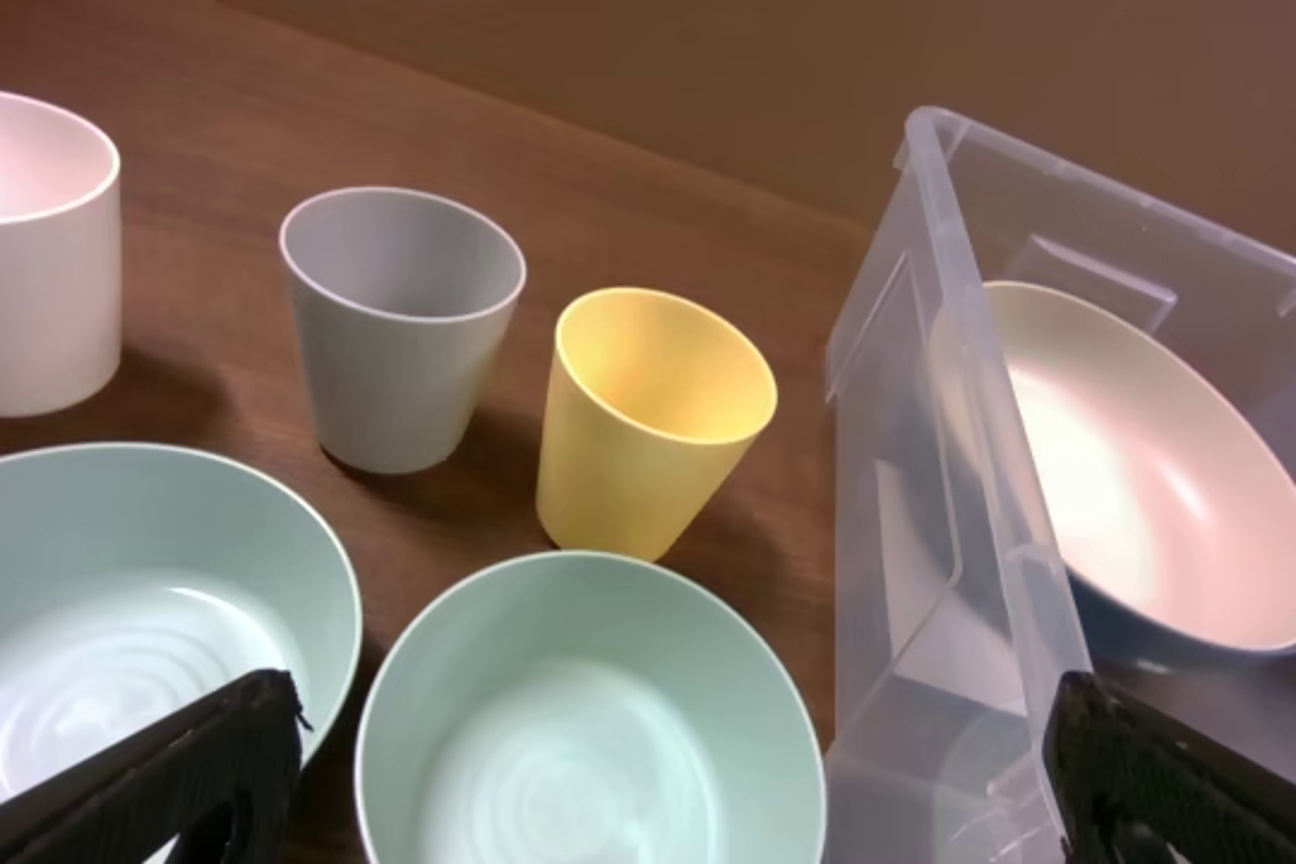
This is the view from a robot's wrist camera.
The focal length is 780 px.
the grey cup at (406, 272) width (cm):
6.9
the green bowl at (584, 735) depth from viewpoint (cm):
24.2
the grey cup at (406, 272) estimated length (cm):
10.0
